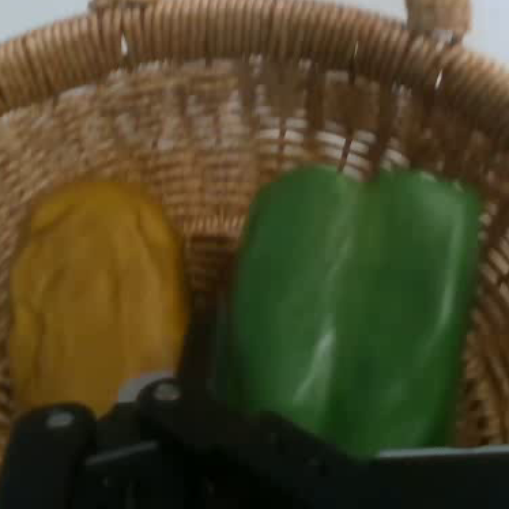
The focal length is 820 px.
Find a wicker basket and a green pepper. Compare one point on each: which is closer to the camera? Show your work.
Wicker basket: pixel (196, 97), depth ≈ 27.7 cm
Green pepper: pixel (345, 315), depth ≈ 21.5 cm
Comparison: 21.5 < 27.7
Closer to the camera: green pepper
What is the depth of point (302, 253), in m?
0.219
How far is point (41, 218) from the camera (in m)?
0.244
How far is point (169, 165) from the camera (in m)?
0.289
